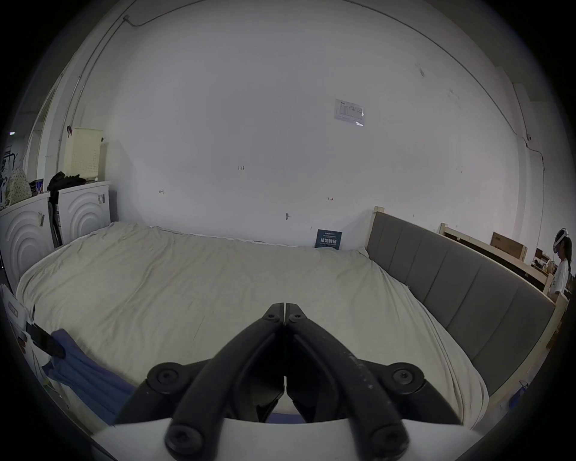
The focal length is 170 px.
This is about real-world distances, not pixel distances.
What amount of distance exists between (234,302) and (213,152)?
96.5 cm

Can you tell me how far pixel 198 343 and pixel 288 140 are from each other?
1.113 metres

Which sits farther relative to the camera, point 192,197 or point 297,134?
point 192,197

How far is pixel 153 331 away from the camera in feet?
0.999

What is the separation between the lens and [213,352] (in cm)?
31.5

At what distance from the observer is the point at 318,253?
3.402ft

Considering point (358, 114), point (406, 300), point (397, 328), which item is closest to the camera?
point (397, 328)

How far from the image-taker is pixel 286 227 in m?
1.150

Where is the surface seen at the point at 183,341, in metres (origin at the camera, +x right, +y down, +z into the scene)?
(-0.261, 0.276, 0.313)

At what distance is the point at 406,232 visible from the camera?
2.300 feet

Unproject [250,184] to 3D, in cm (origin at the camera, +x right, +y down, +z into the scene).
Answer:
(-24.4, -30.1, 106.7)

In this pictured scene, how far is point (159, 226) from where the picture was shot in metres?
1.109

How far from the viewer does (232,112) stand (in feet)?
3.034

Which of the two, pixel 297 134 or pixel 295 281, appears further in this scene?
pixel 297 134

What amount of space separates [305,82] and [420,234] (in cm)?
116.4

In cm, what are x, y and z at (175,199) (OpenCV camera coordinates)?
(-82.9, -23.5, 106.7)

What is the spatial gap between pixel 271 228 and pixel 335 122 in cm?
84.4

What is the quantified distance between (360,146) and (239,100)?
87.7 cm

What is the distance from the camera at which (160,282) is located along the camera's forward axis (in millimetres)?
488

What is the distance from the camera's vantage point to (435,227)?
117.3cm

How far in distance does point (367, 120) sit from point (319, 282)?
1.120 m

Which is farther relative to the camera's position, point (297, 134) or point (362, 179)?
point (362, 179)

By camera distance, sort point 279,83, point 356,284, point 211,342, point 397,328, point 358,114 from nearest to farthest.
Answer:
1. point 211,342
2. point 397,328
3. point 356,284
4. point 279,83
5. point 358,114
